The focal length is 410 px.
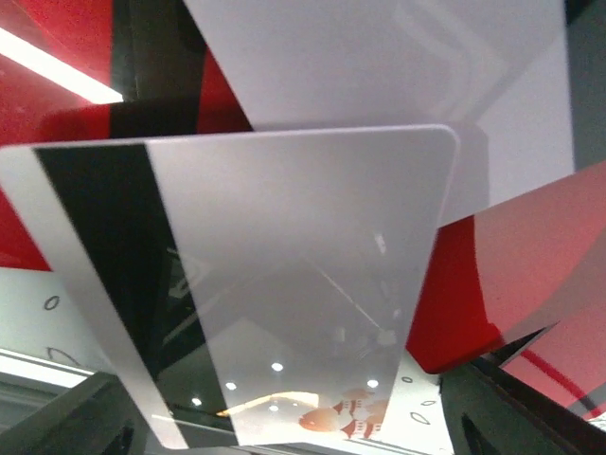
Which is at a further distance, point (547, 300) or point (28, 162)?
point (547, 300)

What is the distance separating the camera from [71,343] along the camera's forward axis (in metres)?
0.07

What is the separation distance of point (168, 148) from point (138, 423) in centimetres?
7.0

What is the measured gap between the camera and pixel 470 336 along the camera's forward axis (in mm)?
79

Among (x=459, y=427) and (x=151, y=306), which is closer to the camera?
(x=151, y=306)

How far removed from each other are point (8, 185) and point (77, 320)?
0.03 metres

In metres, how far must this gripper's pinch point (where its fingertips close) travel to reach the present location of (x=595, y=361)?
0.07

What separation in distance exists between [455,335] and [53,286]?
0.233 feet

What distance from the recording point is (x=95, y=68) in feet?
0.16

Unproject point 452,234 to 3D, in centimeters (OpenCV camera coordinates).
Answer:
(2.2, 0.1, 6.0)

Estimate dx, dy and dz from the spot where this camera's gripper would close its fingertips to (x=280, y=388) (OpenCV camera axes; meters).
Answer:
(-0.004, -0.004, -0.018)

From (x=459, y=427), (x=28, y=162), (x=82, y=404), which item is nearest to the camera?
(x=28, y=162)

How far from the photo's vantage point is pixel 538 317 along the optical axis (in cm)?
7.9

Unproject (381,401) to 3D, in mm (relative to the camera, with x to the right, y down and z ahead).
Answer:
(16, 35, 83)

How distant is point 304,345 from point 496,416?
0.126 ft

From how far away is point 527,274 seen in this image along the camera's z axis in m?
0.07

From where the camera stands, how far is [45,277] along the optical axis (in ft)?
0.20

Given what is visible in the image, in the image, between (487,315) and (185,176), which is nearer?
(185,176)

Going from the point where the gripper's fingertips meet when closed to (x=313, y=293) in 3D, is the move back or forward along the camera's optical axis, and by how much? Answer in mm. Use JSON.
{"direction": "back", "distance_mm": 34}

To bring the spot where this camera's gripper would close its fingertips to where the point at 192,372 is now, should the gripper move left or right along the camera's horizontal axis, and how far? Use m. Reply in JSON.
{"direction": "left", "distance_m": 0.019}

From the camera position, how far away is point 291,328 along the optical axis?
66mm

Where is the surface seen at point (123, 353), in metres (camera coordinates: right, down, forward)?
(-0.031, 0.021, 0.068)

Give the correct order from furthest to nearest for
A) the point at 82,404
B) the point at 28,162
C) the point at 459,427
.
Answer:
the point at 459,427, the point at 82,404, the point at 28,162

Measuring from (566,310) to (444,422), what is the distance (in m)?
0.04

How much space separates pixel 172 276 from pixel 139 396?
0.03m

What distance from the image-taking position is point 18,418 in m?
0.09

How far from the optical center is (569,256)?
0.226ft
